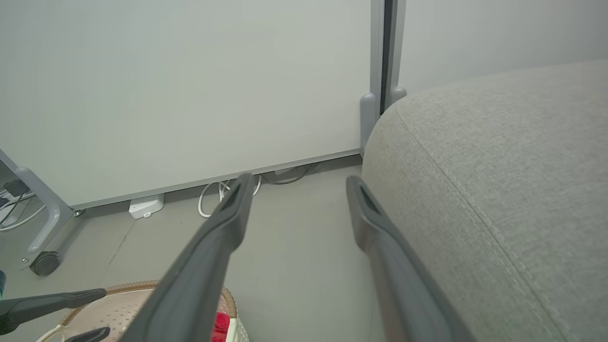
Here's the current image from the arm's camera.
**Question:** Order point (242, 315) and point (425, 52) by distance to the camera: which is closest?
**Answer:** Point (242, 315), it seems.

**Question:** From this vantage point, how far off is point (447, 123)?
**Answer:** Maybe 24.4 centimeters.

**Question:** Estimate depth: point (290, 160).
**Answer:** About 68.5 centimeters.

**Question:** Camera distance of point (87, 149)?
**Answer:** Approximately 58.7 centimeters.

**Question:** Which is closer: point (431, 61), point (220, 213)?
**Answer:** It's point (220, 213).

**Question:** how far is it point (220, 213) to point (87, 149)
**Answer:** The distance is about 73.5 centimeters.

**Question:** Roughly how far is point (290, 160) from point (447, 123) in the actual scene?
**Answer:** approx 48.0 centimeters

